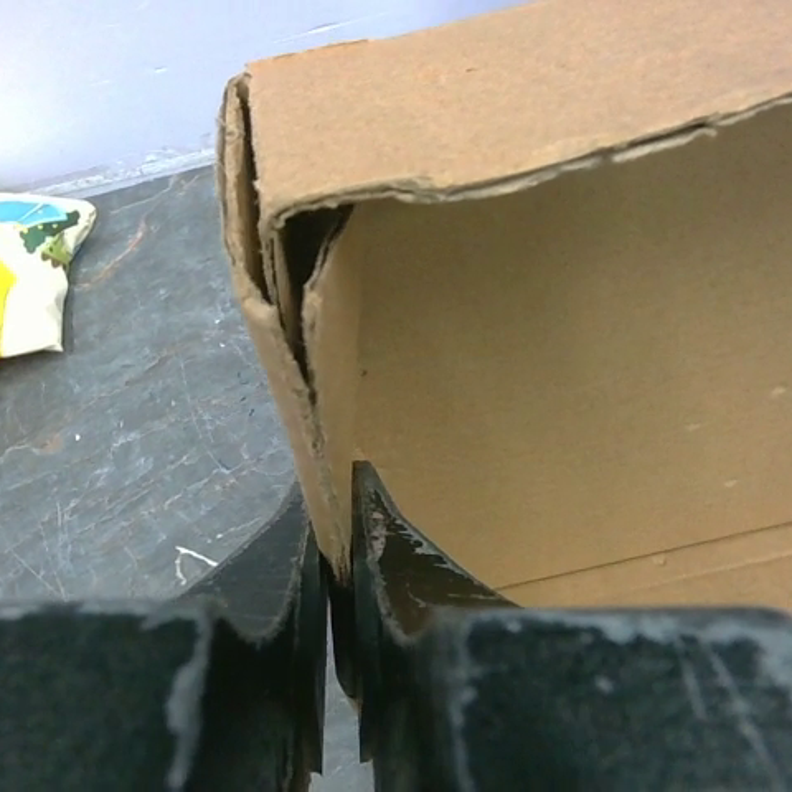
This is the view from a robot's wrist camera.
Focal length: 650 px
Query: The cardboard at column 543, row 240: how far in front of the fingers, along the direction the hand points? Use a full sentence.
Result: Projected onto the approach axis, the distance from the fingertips to the cardboard comes to 53 mm.
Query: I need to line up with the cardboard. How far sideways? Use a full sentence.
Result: The off-center distance of the cardboard from the gripper centerline is 53 mm to the right.
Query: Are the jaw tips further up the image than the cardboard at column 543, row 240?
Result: No.
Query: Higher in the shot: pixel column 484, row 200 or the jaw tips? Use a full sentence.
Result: In the shot, pixel column 484, row 200 appears higher than the jaw tips.
